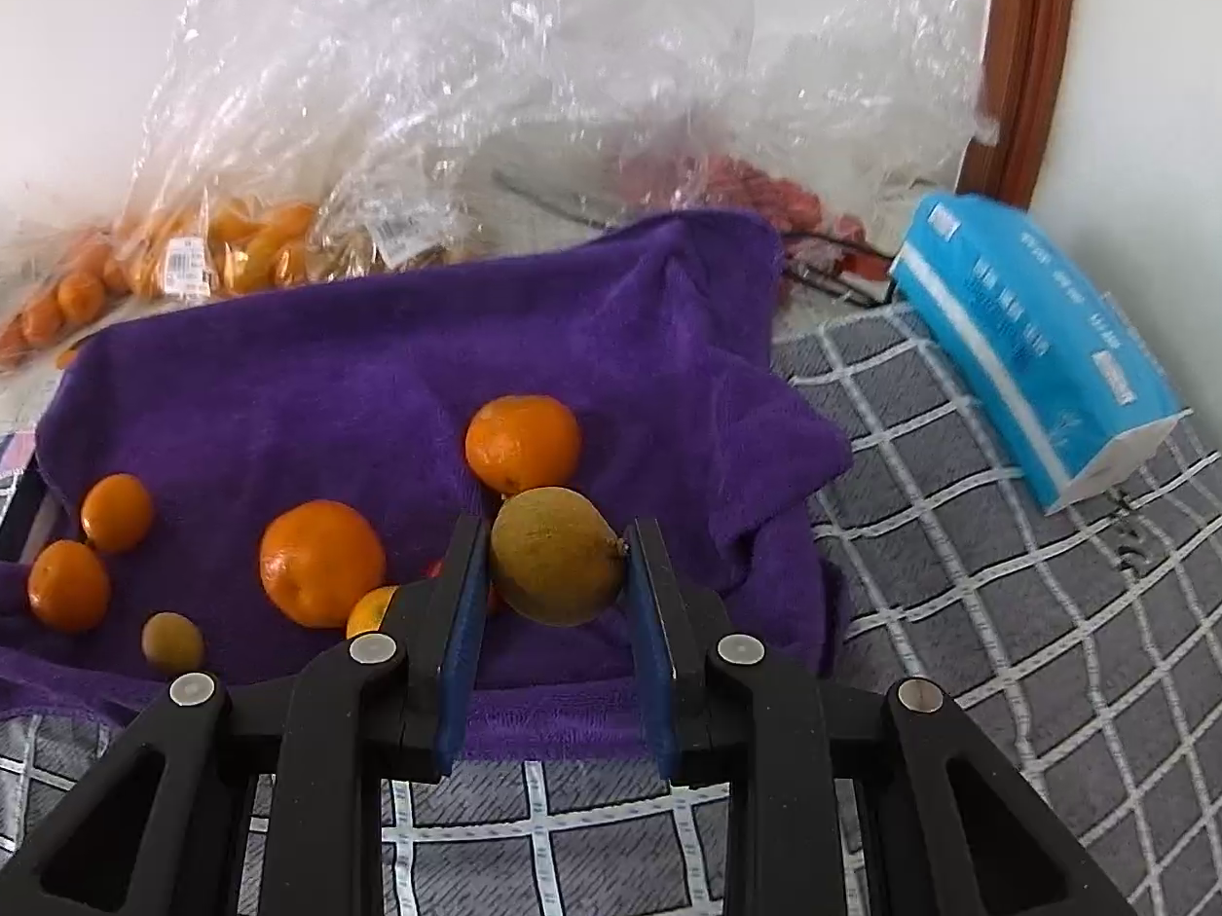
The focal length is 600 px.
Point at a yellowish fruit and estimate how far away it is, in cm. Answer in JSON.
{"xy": [558, 566], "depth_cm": 10.5}
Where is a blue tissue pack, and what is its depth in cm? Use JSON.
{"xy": [1034, 320], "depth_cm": 18.7}
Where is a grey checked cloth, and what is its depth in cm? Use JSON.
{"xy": [558, 856], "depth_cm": 13.2}
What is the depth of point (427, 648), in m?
0.077
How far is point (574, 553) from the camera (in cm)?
10.6
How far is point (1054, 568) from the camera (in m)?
0.166
